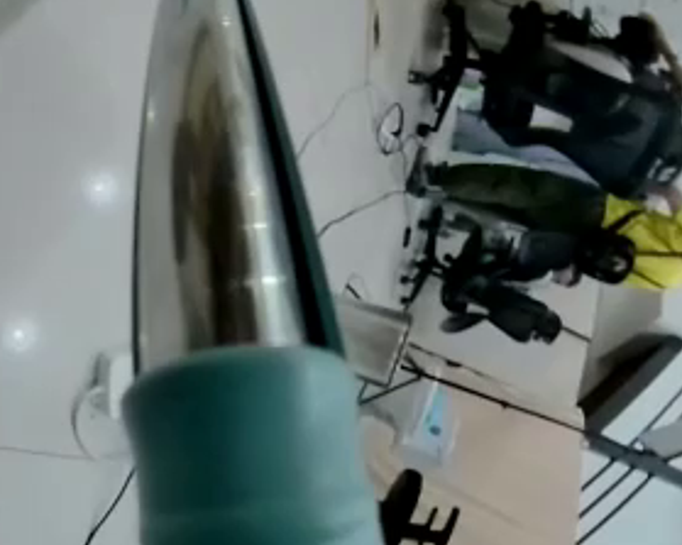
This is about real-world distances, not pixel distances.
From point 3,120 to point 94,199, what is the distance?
0.449 feet

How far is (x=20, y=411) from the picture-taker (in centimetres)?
30.6

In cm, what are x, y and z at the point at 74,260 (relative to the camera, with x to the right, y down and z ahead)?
(-30.8, -3.3, 38.2)

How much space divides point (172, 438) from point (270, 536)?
2.1cm

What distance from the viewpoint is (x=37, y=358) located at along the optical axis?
334 mm

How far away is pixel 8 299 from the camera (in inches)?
11.97

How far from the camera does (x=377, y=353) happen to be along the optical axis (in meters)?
0.966

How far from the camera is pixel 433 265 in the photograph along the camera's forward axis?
223.8cm

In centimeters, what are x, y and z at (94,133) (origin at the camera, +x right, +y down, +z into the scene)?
(-27.7, -18.1, 39.2)

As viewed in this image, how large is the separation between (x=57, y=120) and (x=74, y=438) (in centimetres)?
38.7

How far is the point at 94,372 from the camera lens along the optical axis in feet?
1.335

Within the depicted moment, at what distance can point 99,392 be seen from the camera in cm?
40.0

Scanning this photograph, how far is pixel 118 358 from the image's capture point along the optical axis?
1.443 feet

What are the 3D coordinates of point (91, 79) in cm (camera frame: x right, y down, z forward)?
(-27.0, -24.3, 37.7)

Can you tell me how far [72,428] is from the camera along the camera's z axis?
369 millimetres
